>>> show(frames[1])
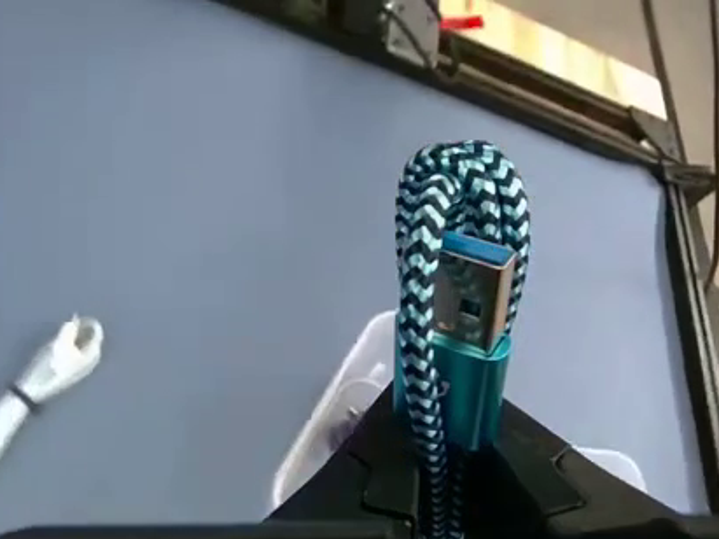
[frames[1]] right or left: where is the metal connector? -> Right
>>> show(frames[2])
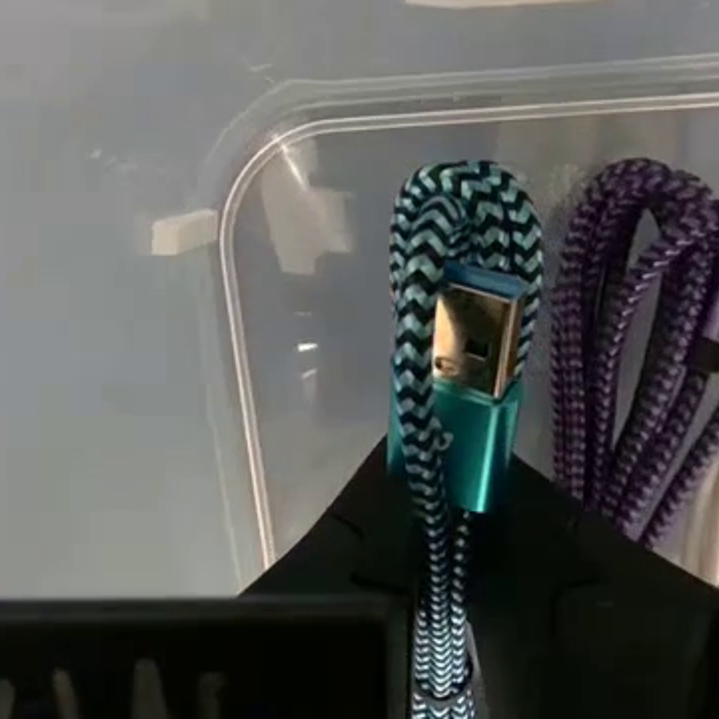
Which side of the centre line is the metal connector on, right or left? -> Right
